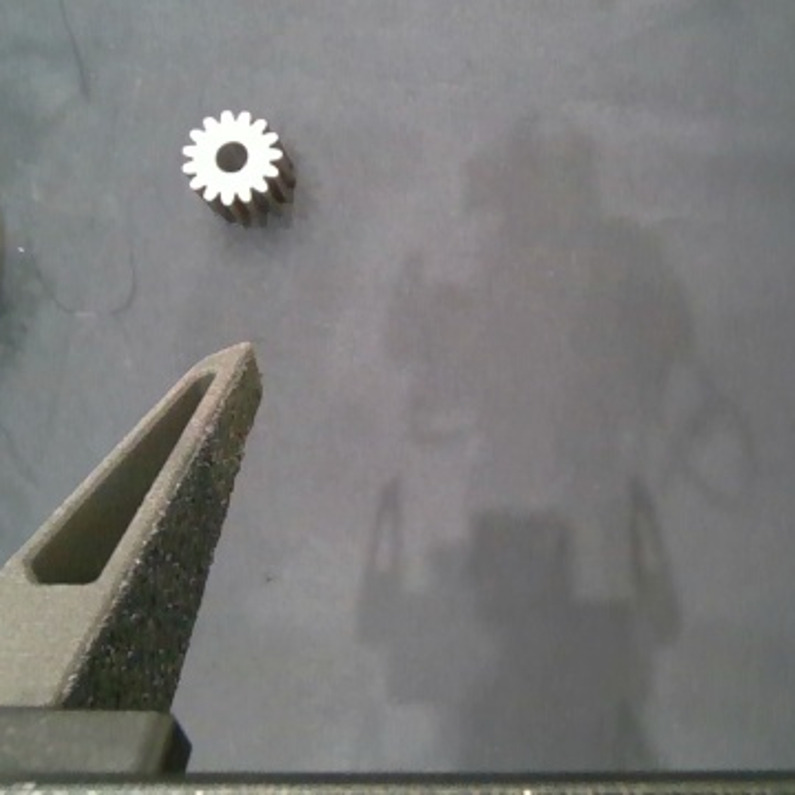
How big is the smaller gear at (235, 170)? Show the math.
True size: about 4.1 cm
Opposite edges: (205, 201), (274, 132)
Apparent size = sqrt((274 - 205)^2 + (201 - 132)^2) = 98 px
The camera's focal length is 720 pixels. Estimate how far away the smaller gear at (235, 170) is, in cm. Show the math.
Depth = focal length * true size / apparent size = 720 * 4.1 / 98 = 30.1 cm
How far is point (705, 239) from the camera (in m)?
0.32
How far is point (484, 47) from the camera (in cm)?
33.7
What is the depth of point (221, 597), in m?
0.30
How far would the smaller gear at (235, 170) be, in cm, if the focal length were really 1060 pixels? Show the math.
Depth = focal length * true size / apparent size = 1060 * 4.1 / 98 = 44.3 cm
